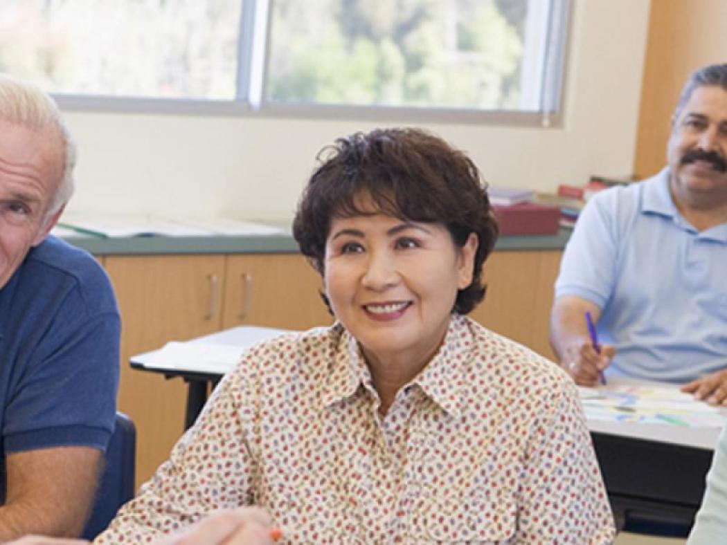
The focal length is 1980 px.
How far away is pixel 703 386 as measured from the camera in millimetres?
4469

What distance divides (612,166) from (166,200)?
2234mm

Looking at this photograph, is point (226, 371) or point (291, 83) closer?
point (226, 371)

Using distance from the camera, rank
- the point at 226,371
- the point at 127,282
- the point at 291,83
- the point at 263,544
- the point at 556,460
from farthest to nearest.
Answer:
the point at 291,83
the point at 127,282
the point at 226,371
the point at 556,460
the point at 263,544

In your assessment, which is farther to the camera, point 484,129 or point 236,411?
point 484,129

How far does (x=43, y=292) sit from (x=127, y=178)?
3498mm

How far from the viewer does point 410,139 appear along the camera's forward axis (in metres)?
3.10

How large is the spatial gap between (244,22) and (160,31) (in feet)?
1.24

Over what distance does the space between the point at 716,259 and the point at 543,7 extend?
9.35 feet

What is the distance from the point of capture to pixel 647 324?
528cm

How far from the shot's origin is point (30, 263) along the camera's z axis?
310 centimetres

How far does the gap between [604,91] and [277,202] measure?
1701mm

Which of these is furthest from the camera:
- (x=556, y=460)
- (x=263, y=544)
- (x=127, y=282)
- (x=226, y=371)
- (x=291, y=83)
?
(x=291, y=83)

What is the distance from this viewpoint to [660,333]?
17.3 feet

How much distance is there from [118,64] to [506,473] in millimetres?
3879

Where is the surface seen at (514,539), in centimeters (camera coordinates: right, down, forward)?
(23, 40, 294)

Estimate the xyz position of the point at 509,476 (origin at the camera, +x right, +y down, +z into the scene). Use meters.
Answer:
(0.22, 0.30, 2.94)

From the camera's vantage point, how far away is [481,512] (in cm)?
293

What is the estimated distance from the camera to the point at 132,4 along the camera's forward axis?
6.49m

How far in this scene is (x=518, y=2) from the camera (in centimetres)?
788

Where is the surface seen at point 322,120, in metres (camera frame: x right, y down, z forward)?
(-0.15, -0.55, 7.15)

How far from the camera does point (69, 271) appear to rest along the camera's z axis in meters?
3.09
